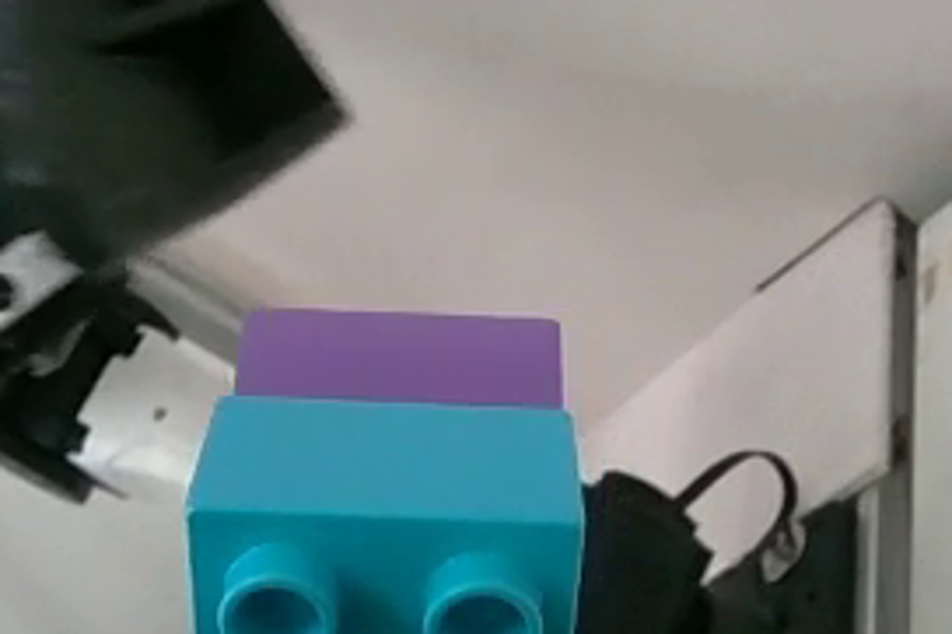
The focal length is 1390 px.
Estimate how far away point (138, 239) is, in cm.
14.7
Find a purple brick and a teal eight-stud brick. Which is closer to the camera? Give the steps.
Purple brick: pixel (299, 352), depth ≈ 14.2 cm
Teal eight-stud brick: pixel (383, 544), depth ≈ 11.2 cm
Compare the depths: 11.2 < 14.2
Closer to the camera: teal eight-stud brick
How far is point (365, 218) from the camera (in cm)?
79.8
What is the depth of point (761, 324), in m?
0.756
